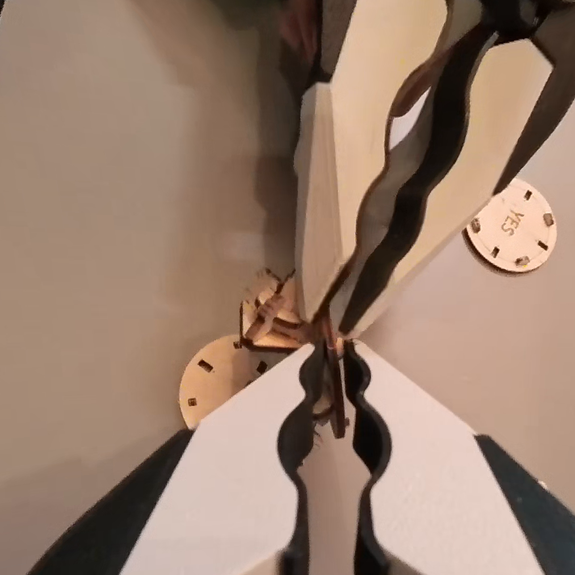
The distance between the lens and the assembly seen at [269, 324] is 145 mm.
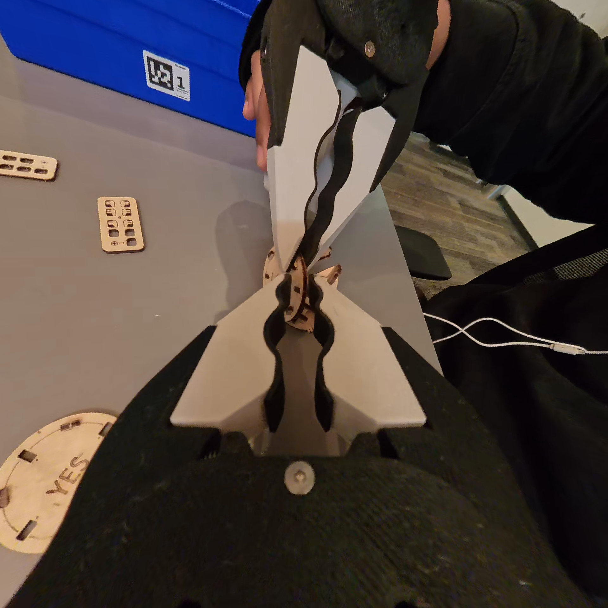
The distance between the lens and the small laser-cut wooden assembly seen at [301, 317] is 173 mm.
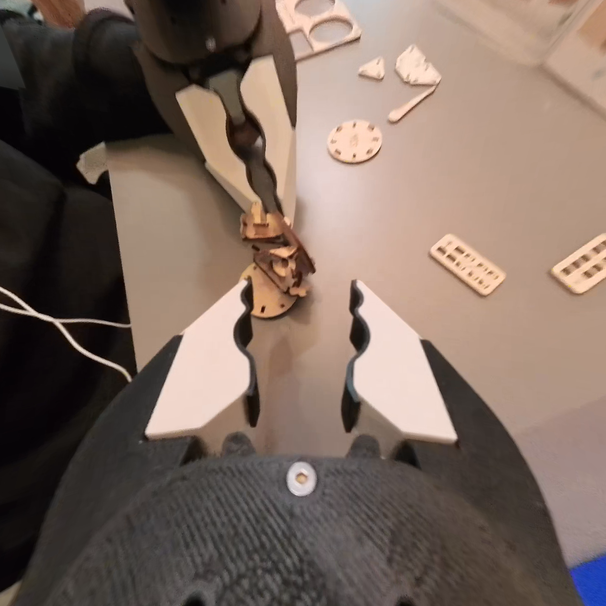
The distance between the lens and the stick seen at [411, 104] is 257 mm.
